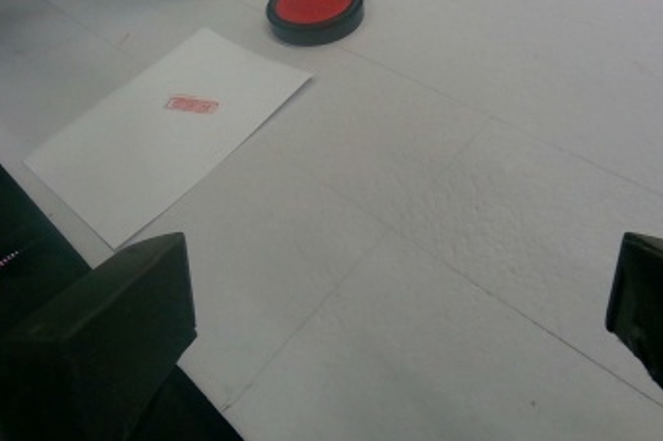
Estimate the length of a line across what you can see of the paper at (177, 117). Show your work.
Real size ≈ 14.9 cm
Opposite edges: (68, 206), (257, 54)
Size in pixels = sqrt((257 - 68)^2 + (206 - 54)^2) = 243 px
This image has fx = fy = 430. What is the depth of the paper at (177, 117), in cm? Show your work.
Distance from the camera = focal length * real size / size in pixels = 430 * 14.9 / 243 = 26.4 cm
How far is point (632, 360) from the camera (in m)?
0.163
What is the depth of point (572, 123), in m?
0.230
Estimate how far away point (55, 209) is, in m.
0.232
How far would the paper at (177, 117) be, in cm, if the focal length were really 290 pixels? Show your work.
Distance from the camera = focal length * real size / size in pixels = 290 * 14.9 / 243 = 17.8 cm
